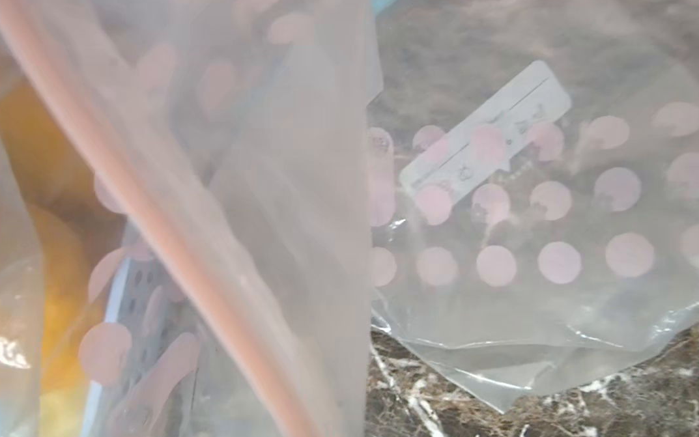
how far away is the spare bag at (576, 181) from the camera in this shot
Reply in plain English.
From the lens, the spare bag at (576, 181) is about 29.2 centimetres away.
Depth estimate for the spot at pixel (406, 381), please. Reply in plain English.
Relative to the camera, the spot at pixel (406, 381) sits at a depth of 28.0 centimetres.
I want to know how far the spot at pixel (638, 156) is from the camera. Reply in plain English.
From where the picture was taken, the spot at pixel (638, 156) is about 29.3 centimetres away.
